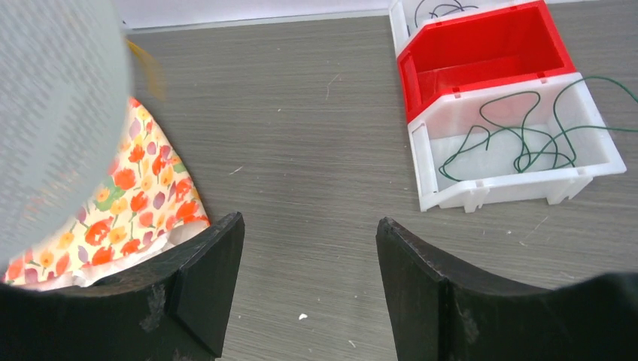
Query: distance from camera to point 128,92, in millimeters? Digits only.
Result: 153
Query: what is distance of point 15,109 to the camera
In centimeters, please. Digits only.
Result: 12.6
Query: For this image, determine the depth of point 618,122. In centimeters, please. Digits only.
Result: 38.9
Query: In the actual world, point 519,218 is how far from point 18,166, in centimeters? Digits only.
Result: 43.2
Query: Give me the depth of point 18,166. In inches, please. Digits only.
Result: 5.3
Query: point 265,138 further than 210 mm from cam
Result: yes
